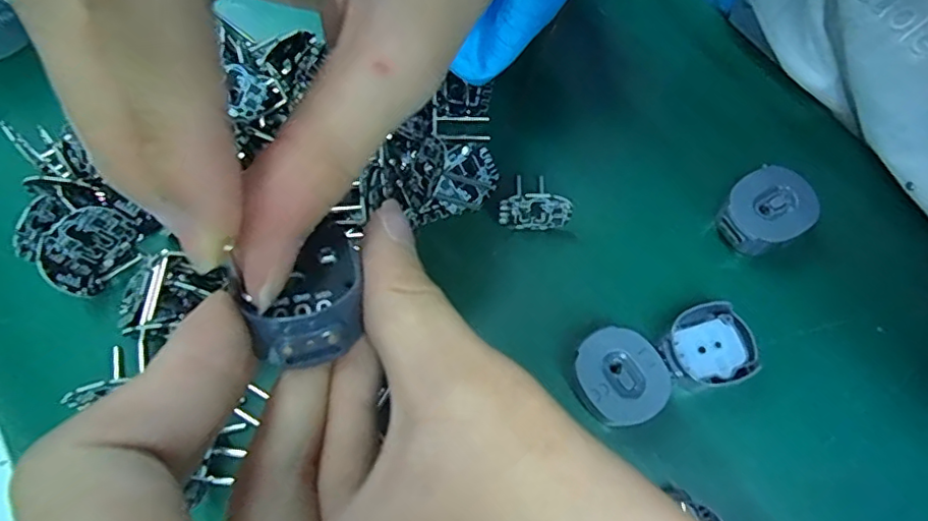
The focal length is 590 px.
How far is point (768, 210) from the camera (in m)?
0.19
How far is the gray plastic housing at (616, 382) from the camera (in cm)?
17.9
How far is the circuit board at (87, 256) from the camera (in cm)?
18.6
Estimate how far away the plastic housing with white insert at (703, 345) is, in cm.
18.4
